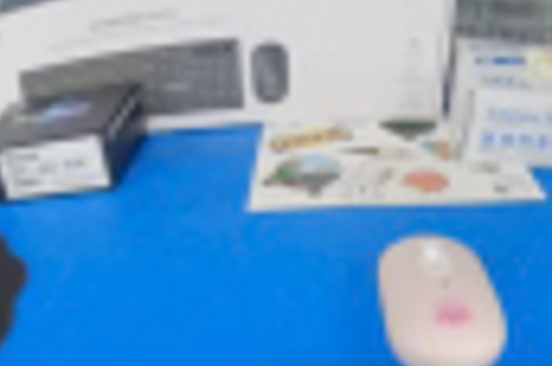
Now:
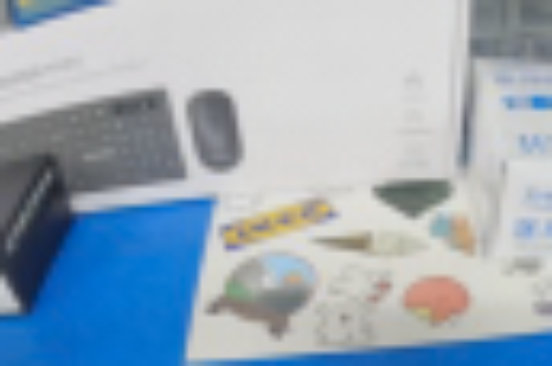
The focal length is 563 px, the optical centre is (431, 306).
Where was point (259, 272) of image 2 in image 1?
[299, 165]
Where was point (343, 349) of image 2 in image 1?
[361, 203]
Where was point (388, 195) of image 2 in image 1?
[390, 127]
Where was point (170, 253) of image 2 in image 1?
[226, 159]
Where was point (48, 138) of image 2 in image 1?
[137, 69]
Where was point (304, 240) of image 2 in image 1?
[331, 149]
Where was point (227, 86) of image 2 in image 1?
[284, 41]
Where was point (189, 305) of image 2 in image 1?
[247, 182]
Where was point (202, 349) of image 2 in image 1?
[259, 204]
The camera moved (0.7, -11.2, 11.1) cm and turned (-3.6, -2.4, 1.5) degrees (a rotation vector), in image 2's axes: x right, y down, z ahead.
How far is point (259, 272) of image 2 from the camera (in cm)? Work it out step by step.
In image 1: (299, 165)
Lens distortion: too large to triangulate
Depth by eye ≈ 29.7 cm
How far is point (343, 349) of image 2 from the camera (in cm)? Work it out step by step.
In image 1: (361, 203)
Lens distortion: small
With the camera's turn undone = (361, 203) rotated by (3.6, 2.4, -1.5) degrees = (381, 168)
Disparity in y = 168 − 349 = -181 px
Pixels from centre = 168 − 306 = -138 px
Depth = (focal length × move down − pixels from centre × move ahead) ÷ disparity = (563 × (-11.2) − (-138) × 11.1) ÷ (-181) = (-6305.6 − (-1531.8)) ÷ (-181) = -4773.8 ÷ (-181) = 26.4 cm
